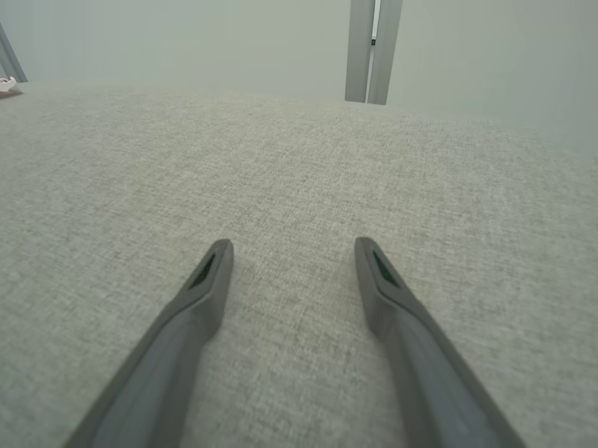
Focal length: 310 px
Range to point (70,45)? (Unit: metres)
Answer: Along the camera's viewing axis, point (70,45) is 0.741 metres out.
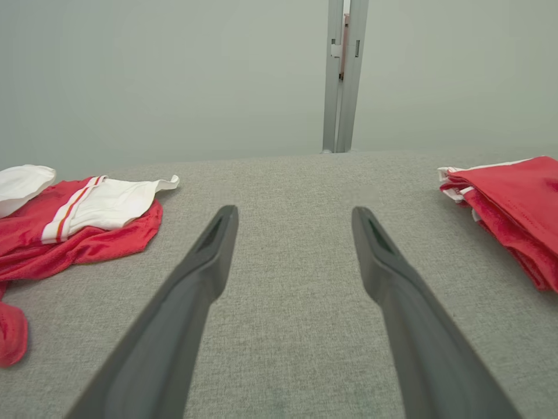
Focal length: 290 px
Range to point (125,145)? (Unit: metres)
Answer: Along the camera's viewing axis, point (125,145) is 0.720 metres out.
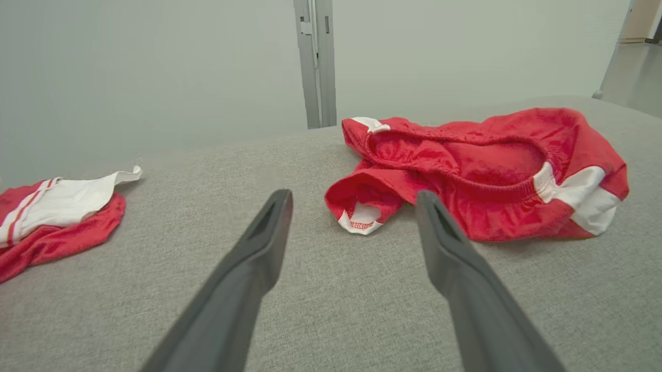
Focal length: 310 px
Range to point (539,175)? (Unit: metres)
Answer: Along the camera's viewing axis, point (539,175) is 0.234 metres out.
